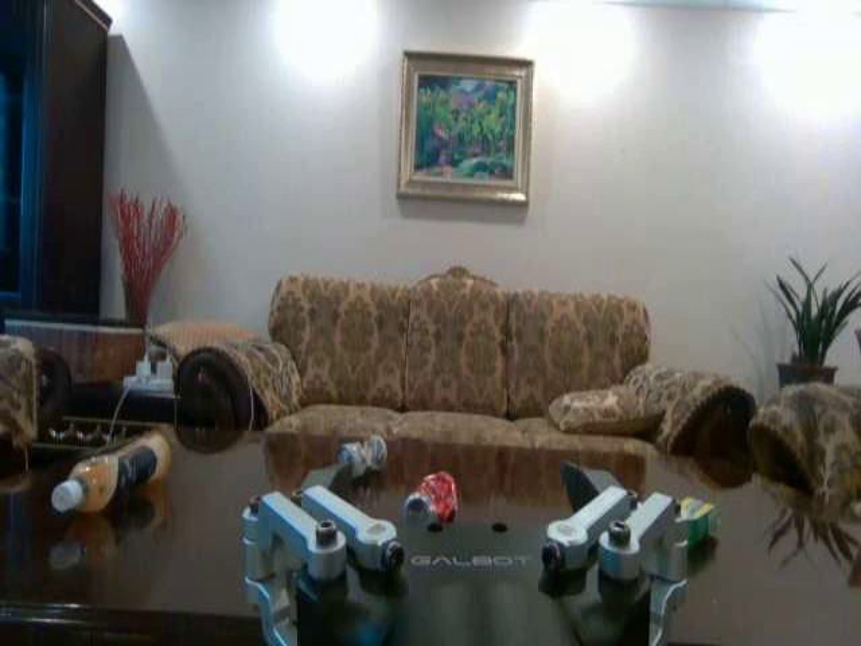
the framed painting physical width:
78.0 centimetres
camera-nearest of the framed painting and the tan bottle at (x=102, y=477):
The tan bottle
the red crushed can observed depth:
65.8 centimetres
